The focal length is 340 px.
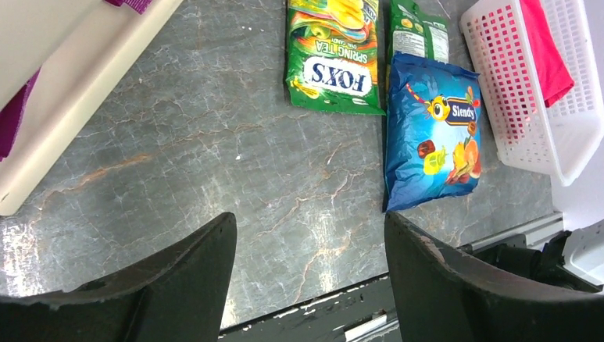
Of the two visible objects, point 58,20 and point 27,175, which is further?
point 27,175

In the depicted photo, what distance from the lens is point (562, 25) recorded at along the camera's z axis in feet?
1.990

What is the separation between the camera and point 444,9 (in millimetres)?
533

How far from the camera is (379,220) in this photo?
432 mm

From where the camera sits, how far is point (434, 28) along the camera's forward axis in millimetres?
478

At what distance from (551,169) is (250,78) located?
18.90 inches

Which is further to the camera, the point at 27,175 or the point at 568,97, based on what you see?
the point at 568,97

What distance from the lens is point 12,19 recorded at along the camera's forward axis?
69mm

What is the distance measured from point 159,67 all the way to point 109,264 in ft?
0.551

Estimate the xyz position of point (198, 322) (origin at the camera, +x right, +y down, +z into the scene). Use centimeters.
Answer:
(-3.0, 4.4, 9.9)

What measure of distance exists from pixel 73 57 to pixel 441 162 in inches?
15.78

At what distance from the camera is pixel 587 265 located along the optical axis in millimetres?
428

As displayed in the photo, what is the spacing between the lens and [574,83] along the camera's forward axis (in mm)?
629

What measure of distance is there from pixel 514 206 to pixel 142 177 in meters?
0.645

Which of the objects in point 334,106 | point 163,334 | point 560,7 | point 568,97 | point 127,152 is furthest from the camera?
point 568,97

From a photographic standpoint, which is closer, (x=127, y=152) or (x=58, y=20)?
(x=58, y=20)

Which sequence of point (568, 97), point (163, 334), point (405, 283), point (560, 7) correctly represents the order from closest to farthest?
point (163, 334) → point (405, 283) → point (560, 7) → point (568, 97)

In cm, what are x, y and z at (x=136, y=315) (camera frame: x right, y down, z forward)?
(-3.2, 2.8, 6.5)

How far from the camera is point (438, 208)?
0.500 metres

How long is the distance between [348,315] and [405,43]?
34.8 centimetres

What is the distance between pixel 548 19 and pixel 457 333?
759 millimetres

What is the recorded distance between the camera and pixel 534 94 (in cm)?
48.1

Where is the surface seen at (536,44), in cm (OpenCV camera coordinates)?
(42.5, -22.9, 59.6)
